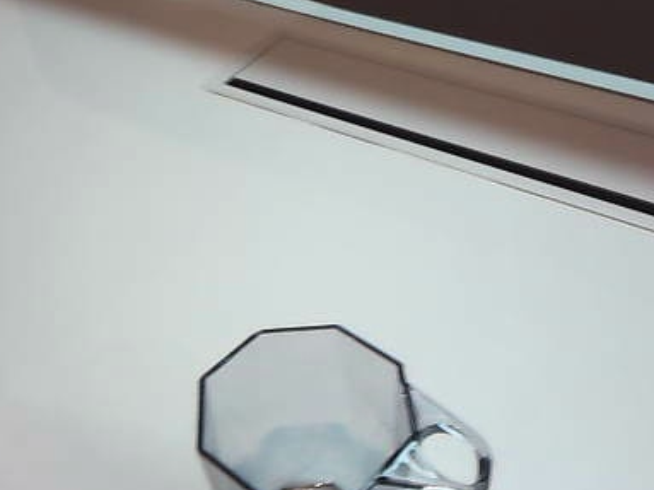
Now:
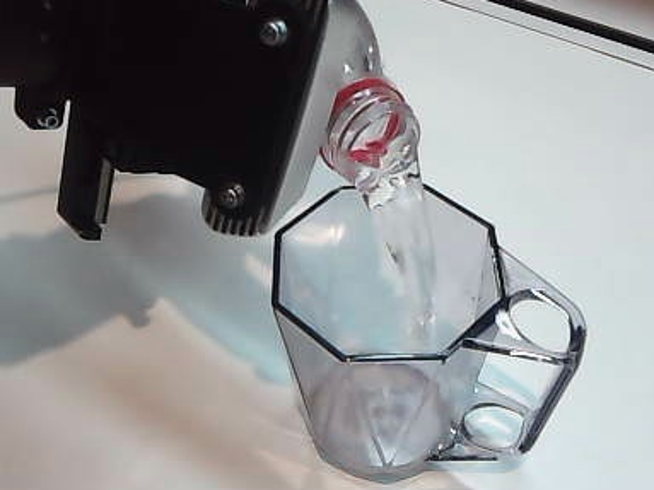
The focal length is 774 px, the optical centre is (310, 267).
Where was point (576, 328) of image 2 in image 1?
[482, 459]
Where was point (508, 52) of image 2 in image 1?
[417, 184]
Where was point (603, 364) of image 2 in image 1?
[520, 482]
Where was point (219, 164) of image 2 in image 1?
moved
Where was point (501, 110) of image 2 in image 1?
[414, 239]
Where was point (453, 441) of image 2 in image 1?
out of view
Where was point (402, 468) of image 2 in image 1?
out of view
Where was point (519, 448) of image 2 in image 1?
out of view
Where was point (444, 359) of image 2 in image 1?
out of view
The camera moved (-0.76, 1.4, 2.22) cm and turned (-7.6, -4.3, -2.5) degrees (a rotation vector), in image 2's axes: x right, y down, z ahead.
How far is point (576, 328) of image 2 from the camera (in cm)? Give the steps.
Match in image 1: (482, 459)
Lens distortion: small
Without the rotation = (482, 459) rotated by (7.6, 4.3, 2.5) degrees = (533, 364)
Parallax in x = 533 - 576 = -43 px
Pixels from centre = 533 - 310 = 223 px
Depth = (focal length * move right - pixels from centre * move ahead) / parallax = (774 * (-0.76) - 223 * 2.22) / (-43) = (-588.24 - 495.06) / (-43) = -1083.3 / (-43) = 25.2 cm
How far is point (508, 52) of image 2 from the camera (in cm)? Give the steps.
Match in image 1: (417, 184)
Lens distortion: small
Without the rotation = (417, 184) rotated by (7.6, 4.3, 2.5) degrees = (486, 82)
Parallax in y = 82 - 52 = 30 px
Pixels from centre = 82 - 267 = -185 px
Depth = (focal length * move down - pixels from centre * move ahead) / parallax = (774 * 1.4 - (-185) * 2.22) / 30 = (1083.6 - (-410.7)) / 30 = 1494.3 / 30 = 49.8 cm
